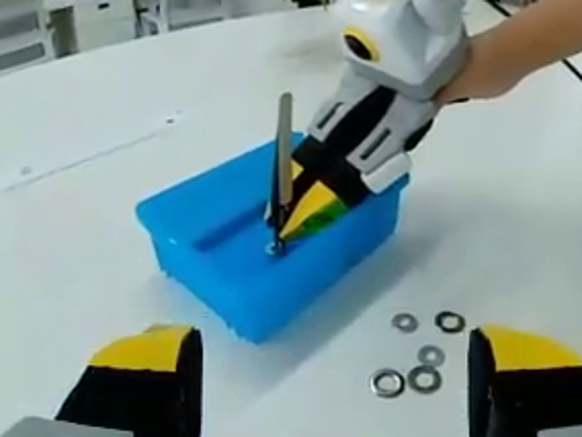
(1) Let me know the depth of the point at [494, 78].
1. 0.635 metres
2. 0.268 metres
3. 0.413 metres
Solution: 2
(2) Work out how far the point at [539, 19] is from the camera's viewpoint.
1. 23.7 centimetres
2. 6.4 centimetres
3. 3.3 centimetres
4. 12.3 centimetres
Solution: 1
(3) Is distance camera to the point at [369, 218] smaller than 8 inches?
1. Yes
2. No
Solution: 2
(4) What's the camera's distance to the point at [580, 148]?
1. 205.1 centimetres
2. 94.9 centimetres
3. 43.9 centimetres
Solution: 3
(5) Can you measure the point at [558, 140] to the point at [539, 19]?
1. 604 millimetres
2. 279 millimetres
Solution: 2
